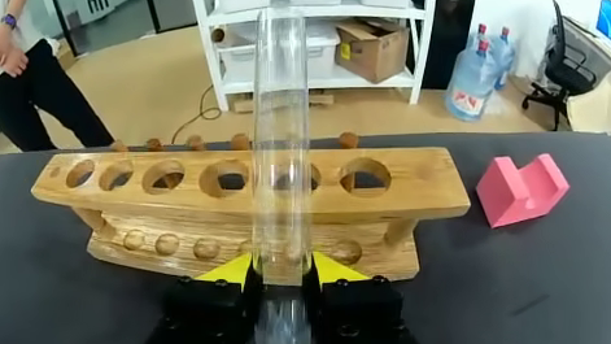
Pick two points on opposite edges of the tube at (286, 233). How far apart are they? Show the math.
Actual span ≈ 1.9 cm
Opposite edges: (253, 233), (309, 233)
Span in pixels = 309 − 253 = 56 px
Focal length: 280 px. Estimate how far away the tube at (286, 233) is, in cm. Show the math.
Depth = focal length × actual span / span in pixels = 280 × 1.9 / 56 = 9.5 cm
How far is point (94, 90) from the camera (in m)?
2.06
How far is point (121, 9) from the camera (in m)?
2.61
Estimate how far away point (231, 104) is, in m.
1.62
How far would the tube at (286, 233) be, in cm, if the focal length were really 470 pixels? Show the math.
Depth = focal length × actual span / span in pixels = 470 × 1.9 / 56 = 15.9 cm
